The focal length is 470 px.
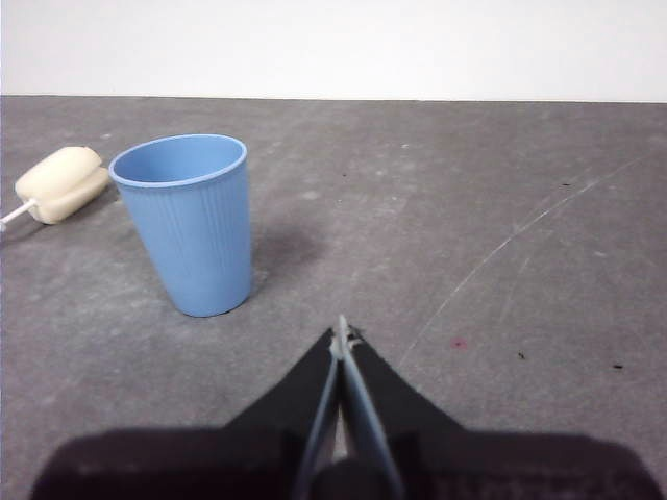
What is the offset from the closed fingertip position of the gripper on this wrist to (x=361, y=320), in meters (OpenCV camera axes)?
(0.013, 0.023, 0.185)

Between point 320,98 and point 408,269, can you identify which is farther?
point 320,98

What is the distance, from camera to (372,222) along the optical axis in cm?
42.9

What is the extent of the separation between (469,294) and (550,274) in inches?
2.60

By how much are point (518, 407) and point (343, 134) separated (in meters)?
0.448

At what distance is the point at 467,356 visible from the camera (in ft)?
0.940

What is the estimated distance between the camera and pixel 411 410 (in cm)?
8.6

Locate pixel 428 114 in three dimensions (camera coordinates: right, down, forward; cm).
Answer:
(12.5, -19.4, 67.7)

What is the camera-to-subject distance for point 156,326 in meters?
0.323

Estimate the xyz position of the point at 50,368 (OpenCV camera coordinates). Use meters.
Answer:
(-0.182, 0.075, 0.295)

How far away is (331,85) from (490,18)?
253 millimetres

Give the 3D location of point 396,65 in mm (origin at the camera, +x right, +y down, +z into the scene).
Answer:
(84, -281, 719)

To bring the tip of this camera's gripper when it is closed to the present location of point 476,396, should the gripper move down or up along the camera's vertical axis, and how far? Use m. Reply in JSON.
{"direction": "down", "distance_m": 0.057}

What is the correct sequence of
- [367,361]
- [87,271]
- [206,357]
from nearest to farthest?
1. [367,361]
2. [206,357]
3. [87,271]

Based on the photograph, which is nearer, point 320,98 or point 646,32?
point 646,32

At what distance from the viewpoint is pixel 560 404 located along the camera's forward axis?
10.06 inches

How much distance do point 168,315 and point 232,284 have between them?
0.062m

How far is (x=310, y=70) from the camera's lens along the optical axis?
29.76 inches

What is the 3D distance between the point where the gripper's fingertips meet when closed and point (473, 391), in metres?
0.161

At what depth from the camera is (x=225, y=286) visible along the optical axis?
30.5 cm

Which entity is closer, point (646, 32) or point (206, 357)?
point (206, 357)

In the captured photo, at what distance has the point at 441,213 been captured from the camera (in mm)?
437

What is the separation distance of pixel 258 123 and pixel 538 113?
1.292ft

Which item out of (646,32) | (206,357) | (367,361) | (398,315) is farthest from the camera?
(646,32)

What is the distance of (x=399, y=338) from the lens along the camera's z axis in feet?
0.996

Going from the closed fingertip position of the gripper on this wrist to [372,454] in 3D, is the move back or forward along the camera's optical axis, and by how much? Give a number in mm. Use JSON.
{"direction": "back", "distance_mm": 48}

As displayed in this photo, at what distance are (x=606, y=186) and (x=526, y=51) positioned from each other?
0.300m
